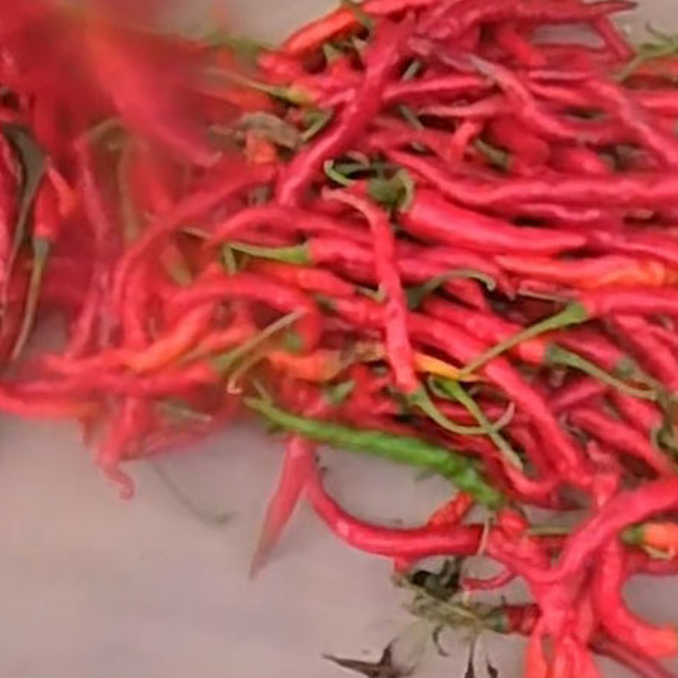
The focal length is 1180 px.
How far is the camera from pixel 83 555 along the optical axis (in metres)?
0.520

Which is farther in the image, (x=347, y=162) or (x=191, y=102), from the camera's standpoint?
(x=191, y=102)

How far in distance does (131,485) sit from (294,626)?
0.311ft

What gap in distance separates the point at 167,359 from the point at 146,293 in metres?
0.046

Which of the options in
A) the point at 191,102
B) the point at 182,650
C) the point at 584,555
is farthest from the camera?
the point at 191,102

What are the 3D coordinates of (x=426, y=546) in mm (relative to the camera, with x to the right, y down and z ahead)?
(39, 92, 514)

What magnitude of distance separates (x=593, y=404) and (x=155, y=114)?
0.802ft

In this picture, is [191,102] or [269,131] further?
[191,102]

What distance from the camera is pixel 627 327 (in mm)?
474

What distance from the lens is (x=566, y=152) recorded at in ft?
1.615

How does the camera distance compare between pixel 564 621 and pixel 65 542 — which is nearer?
pixel 564 621

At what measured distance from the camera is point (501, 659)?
486mm

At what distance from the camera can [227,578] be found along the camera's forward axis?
1.677 feet

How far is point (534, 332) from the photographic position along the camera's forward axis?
0.465 m

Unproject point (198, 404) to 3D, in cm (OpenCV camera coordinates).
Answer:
(-5.8, 2.7, 48.8)

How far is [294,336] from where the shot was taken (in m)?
0.463

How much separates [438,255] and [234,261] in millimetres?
85

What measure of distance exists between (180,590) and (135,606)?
0.068ft

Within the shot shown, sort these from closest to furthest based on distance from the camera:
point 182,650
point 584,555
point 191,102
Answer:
point 584,555 < point 182,650 < point 191,102

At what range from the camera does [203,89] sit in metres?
0.581

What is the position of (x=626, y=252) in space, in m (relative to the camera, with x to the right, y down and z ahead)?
(0.115, -0.034, 0.475)

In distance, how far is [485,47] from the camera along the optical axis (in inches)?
22.85

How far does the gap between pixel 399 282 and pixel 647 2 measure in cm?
27.0
